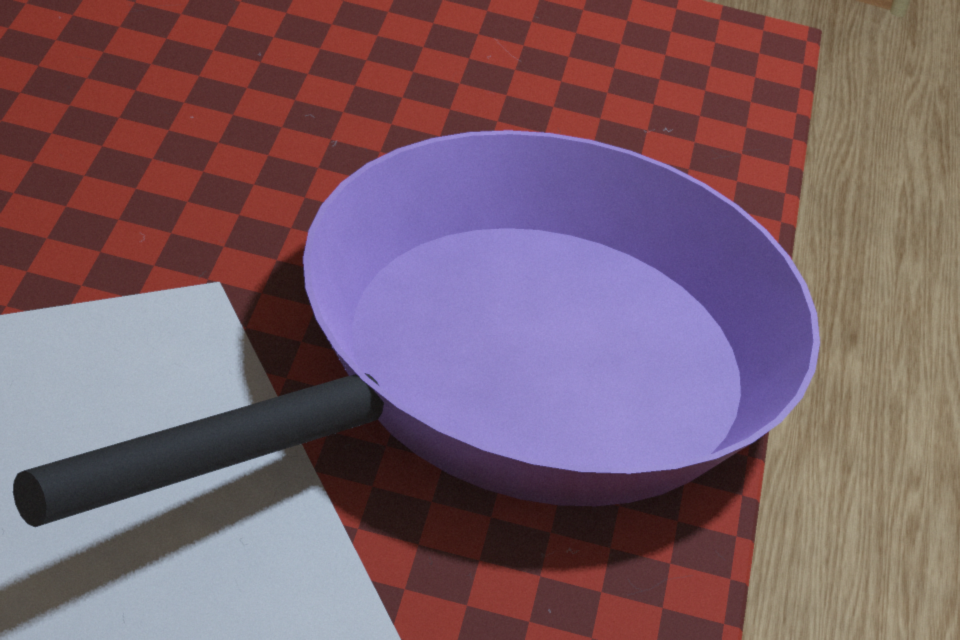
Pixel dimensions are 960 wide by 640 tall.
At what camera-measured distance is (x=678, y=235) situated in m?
1.046

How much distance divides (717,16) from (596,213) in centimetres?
24.7

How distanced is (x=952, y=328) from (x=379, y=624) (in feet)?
4.651

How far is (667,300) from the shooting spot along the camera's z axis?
1034 mm

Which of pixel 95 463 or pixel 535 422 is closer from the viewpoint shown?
pixel 95 463

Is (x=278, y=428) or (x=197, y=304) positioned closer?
(x=278, y=428)

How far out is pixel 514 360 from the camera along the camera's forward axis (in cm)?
98.1

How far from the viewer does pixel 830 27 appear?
2.575m

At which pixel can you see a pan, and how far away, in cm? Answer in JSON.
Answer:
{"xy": [514, 330], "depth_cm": 99.8}

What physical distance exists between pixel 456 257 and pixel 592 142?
9.2 centimetres

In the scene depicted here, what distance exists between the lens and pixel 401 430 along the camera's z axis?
913 millimetres

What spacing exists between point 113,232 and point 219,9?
0.210m

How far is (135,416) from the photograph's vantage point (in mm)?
916

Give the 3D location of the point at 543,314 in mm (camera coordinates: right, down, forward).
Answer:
(31, -3, 1010)

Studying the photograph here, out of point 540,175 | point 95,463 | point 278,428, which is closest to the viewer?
point 95,463

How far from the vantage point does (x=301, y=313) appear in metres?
0.988

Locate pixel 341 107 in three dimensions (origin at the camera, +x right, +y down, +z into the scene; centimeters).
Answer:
(-7.4, -11.3, 111.9)

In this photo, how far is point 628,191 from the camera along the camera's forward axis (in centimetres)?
105.3
